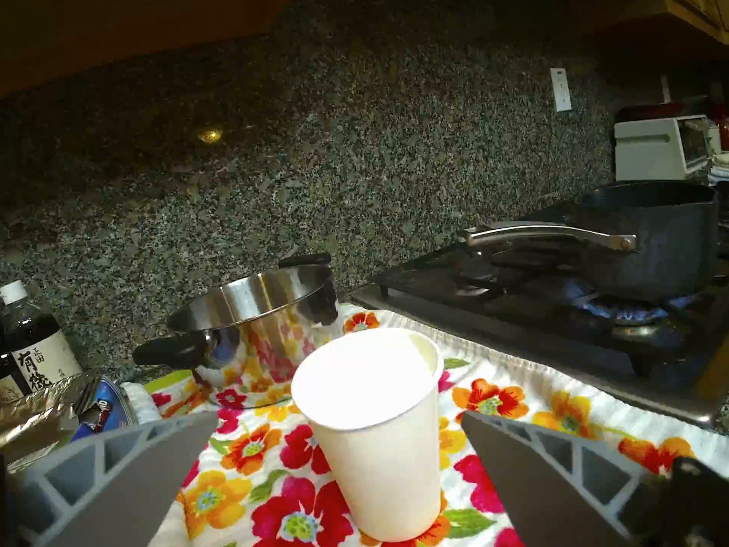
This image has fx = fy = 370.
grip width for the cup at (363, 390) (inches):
2.5
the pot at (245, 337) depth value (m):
0.336
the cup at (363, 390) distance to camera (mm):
228
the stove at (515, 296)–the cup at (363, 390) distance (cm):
30.4
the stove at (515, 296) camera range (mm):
443
